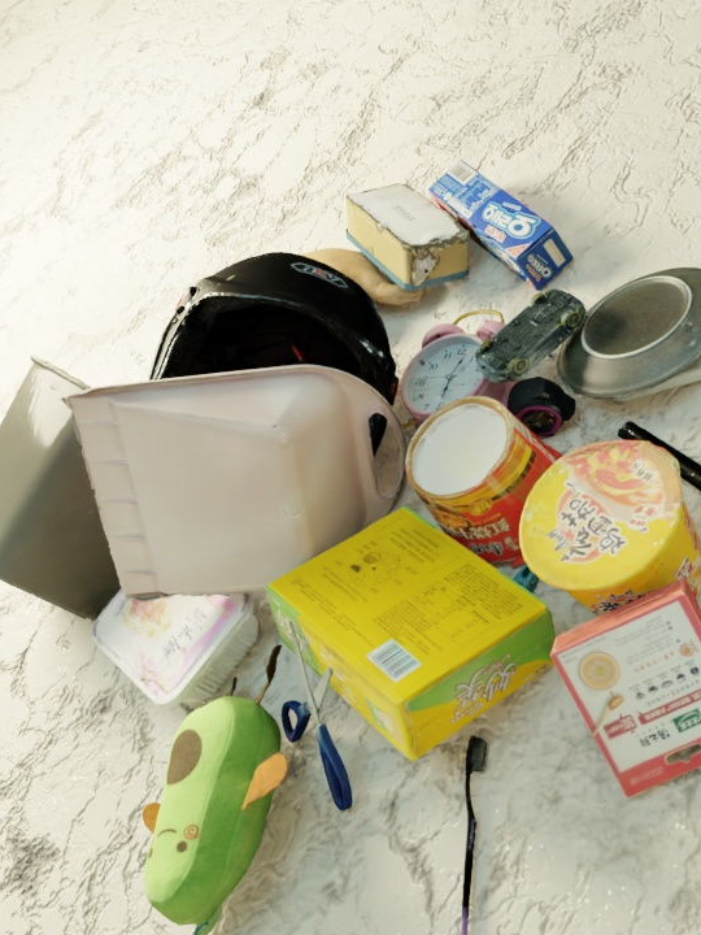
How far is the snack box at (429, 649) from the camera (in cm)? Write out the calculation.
Edges: (335, 693), (506, 576)
Actual span ≈ 17.7 cm
Span in pixels = sqrt((506 - 335)^2 + (693 - 576)^2) = 207 px
Focal length ≈ 1190 px
Depth = focal length * actual span / span in pixels = 1190 * 17.7 / 207 = 101.8 cm
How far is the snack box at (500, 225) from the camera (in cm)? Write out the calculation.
Edges: (442, 174), (561, 272)
Actual span ≈ 16.9 cm
Span in pixels = sqrt((561 - 442)^2 + (272 - 174)^2) = 154 px
Depth = focal length * actual span / span in pixels = 1190 * 16.9 / 154 = 130.6 cm
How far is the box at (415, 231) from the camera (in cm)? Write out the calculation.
Edges: (362, 191), (452, 280)
Actual span ≈ 14.4 cm
Span in pixels = sqrt((452 - 362)^2 + (280 - 191)^2) = 127 px
Depth = focal length * actual span / span in pixels = 1190 * 14.4 / 127 = 134.9 cm
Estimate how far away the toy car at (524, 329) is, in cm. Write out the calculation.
Edges: (485, 378), (576, 297)
Actual span ≈ 11.7 cm
Span in pixels = sqrt((576 - 485)^2 + (378 - 297)^2) = 122 px
Depth = focal length * actual span / span in pixels = 1190 * 11.7 / 122 = 114.1 cm
